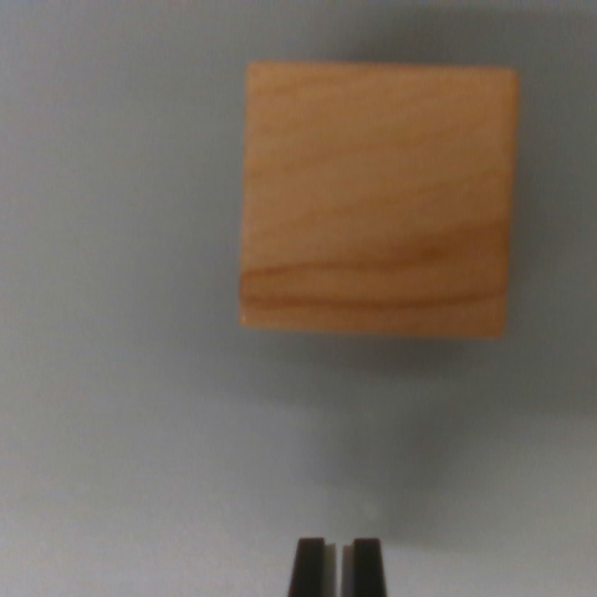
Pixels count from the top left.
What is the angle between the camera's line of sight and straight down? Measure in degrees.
6 degrees.

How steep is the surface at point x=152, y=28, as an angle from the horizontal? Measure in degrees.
0 degrees.

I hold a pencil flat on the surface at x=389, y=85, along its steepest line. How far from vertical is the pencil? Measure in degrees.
89 degrees.

